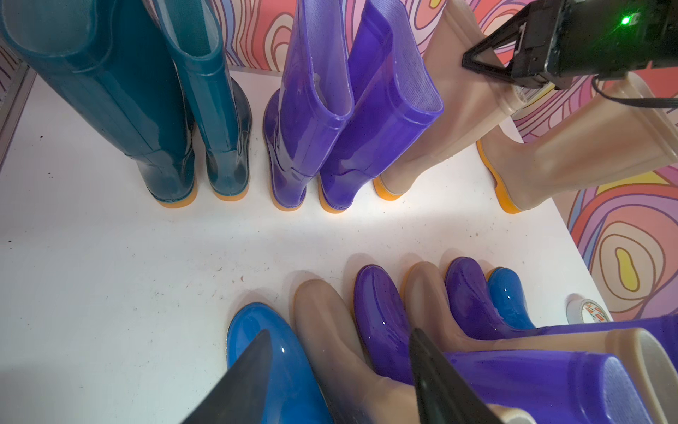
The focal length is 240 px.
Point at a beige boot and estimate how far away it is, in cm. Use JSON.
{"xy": [615, 142], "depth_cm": 41.5}
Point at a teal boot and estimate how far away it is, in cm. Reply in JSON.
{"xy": [93, 46], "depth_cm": 14.0}
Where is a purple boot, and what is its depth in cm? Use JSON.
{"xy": [309, 109], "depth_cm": 19.1}
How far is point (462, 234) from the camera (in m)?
0.519
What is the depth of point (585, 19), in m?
0.201
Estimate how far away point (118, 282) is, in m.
0.315
